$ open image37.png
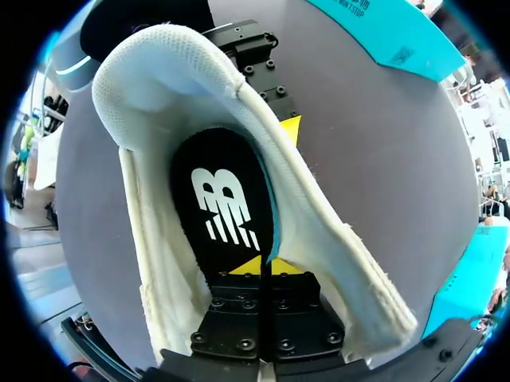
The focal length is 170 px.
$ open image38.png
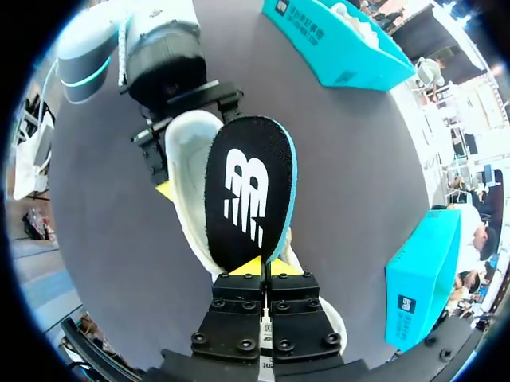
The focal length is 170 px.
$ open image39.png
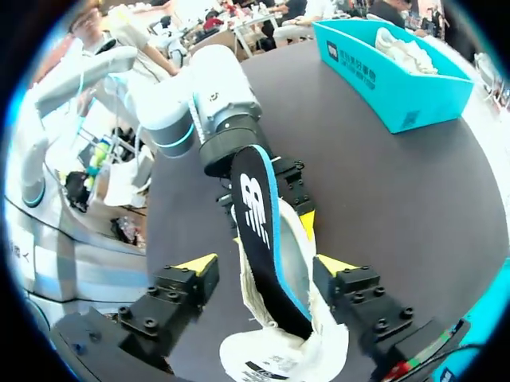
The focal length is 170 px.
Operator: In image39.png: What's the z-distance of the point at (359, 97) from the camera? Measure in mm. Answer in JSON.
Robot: {"estimate_mm": 290}
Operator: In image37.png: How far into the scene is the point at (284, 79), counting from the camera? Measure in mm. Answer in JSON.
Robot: {"estimate_mm": 145}
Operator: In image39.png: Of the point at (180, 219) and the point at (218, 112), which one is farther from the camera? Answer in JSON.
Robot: {"estimate": "point at (180, 219)"}
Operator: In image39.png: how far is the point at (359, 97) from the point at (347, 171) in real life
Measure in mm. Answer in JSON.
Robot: {"estimate_mm": 204}
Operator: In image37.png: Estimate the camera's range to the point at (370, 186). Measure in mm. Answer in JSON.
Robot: {"estimate_mm": 142}
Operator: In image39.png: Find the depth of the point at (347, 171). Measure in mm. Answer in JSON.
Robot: {"estimate_mm": 252}
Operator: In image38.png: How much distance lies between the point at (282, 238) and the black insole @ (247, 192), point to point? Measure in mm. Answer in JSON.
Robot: {"estimate_mm": 37}
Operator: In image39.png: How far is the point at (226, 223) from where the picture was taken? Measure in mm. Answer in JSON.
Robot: {"estimate_mm": 298}
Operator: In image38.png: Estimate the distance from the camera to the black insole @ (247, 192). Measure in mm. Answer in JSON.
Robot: {"estimate_mm": 108}
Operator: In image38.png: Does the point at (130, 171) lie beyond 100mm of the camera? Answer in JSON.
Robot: {"estimate": true}
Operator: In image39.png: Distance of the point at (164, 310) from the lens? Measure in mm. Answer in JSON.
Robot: {"estimate_mm": 52}
